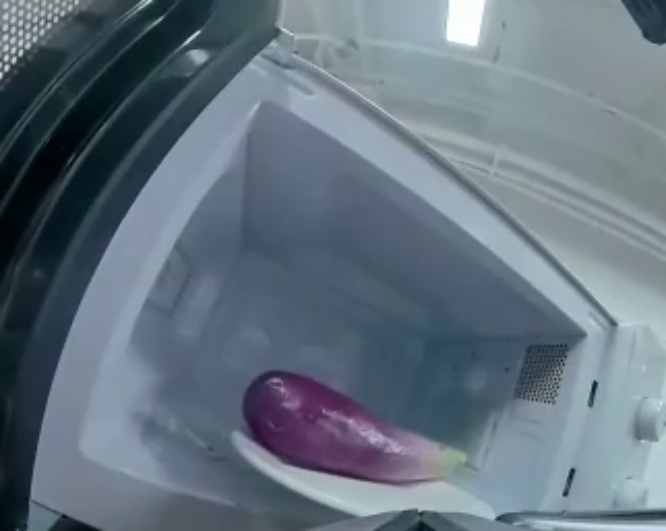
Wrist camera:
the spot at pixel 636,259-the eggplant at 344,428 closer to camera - the eggplant at 344,428
